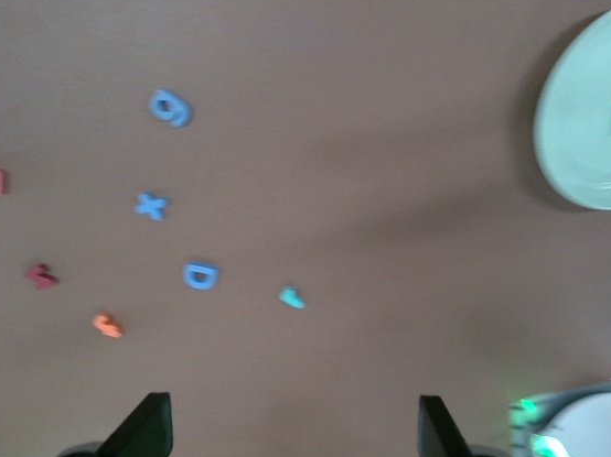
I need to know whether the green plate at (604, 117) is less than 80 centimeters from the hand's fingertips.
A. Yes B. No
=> A
